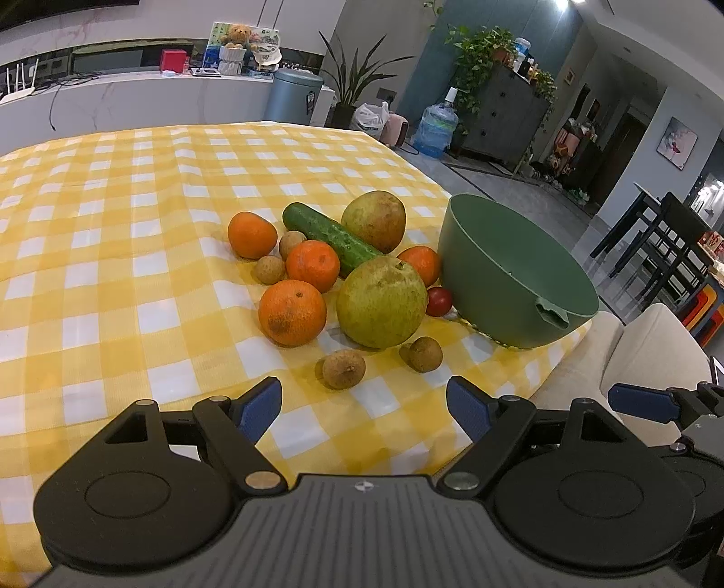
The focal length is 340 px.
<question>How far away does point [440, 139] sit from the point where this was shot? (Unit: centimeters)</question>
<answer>227.9 centimeters from the camera.</answer>
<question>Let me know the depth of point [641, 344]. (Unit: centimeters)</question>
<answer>About 37.6 centimeters.</answer>
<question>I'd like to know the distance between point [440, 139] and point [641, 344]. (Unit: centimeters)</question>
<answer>It's about 229.2 centimeters.</answer>
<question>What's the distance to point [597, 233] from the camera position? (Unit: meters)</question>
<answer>Around 3.060 meters.</answer>
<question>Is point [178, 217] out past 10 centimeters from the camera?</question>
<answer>Yes.</answer>
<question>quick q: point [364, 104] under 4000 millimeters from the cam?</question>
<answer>Yes.</answer>
